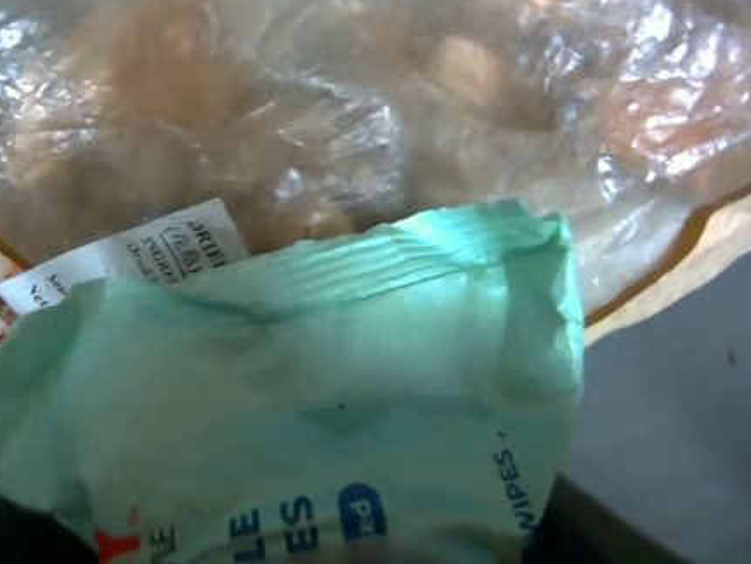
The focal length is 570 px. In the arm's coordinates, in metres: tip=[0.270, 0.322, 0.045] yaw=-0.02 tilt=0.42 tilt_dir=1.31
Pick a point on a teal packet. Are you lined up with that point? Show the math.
Teal packet: at (311, 405)
Spot straight below the gripper: (289, 453)
Offset right in the picture: about 0.000 m
Offset up in the picture: about 0.017 m
Picture right, in the arm's axes = (cos(yaw), sin(yaw)) = (cos(-0.02), sin(-0.02)) = (1.000, -0.020)
Picture up, in the arm's axes = (-sin(yaw), cos(yaw)) = (0.020, 1.000)
Move = offset right * picture right + offset up * picture up = 0.000 * (1.000, -0.020) + 0.017 * (0.020, 1.000) = (0.000, 0.017) m
New position = tip + move = (0.270, 0.322) + (0.000, 0.017) = (0.270, 0.339) m
Length of the move = sqrt(0.000^2 + 0.017^2) = 0.017 m
Lined up (within 0.02 m)? 0.017 < 0.02, so yes
